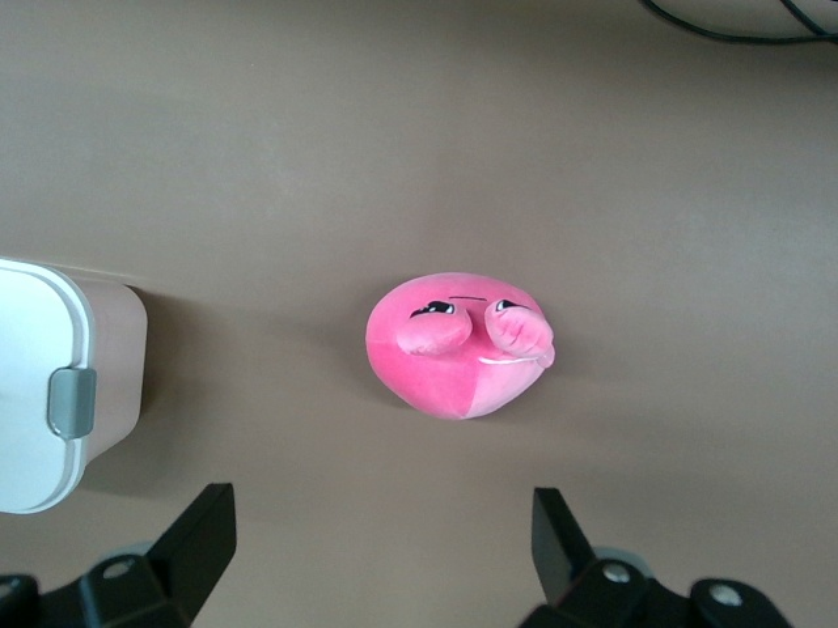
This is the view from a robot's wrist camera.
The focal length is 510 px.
Input: If the lid is struck on the side facing toward the toy, which way does it get knocked from the camera's view, right or left?
Output: left
Input: Would pulling the lid to the right bring it closer to the centre of the photo?
Output: yes
